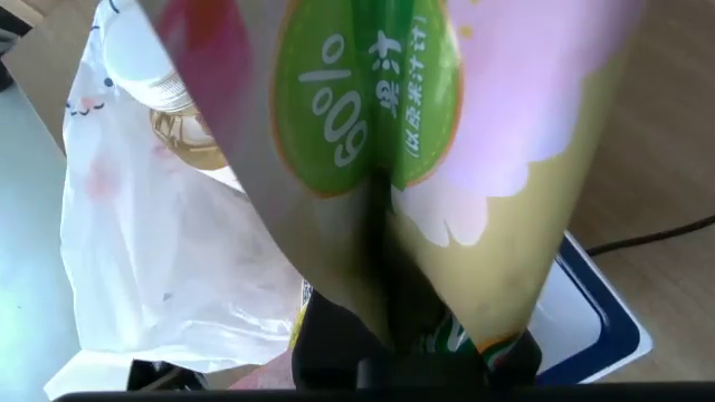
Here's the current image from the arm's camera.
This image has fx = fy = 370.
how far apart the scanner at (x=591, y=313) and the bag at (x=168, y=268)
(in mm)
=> 229 millimetres
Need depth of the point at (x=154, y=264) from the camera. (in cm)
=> 21.0 centimetres
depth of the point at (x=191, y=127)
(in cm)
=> 14.8 centimetres
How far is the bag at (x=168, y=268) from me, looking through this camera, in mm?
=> 215 millimetres
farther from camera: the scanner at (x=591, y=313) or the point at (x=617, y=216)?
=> the point at (x=617, y=216)
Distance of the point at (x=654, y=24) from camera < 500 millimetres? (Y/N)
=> Y
